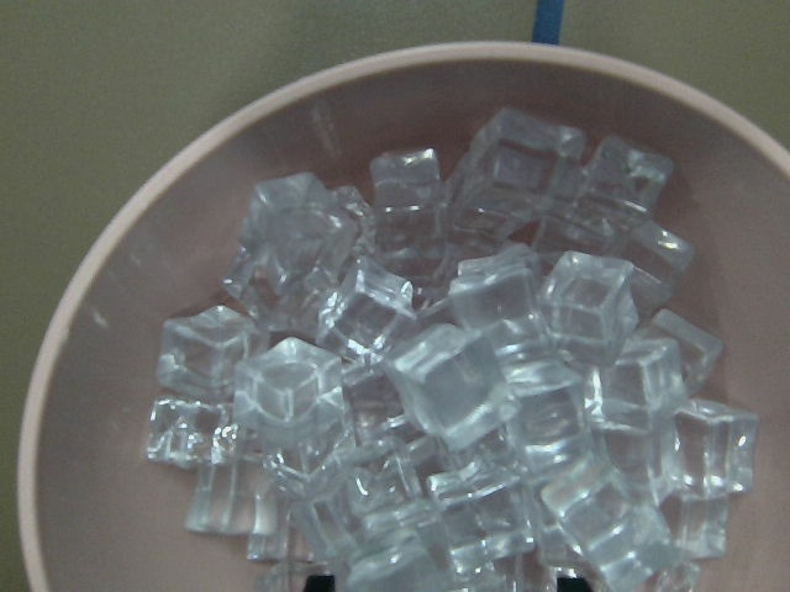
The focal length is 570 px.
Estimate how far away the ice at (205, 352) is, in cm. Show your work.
Real span ≈ 2.8 cm
Endpoints: (184, 396), (228, 308)
Apparent span = sqrt((228 - 184)^2 + (396 - 308)^2) = 98 px
Depth = focal length * real span / apparent span = 570 * 2.8 / 98 = 16.3 cm
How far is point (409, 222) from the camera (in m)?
0.17
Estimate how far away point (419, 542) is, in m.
0.15
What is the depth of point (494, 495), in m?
0.16
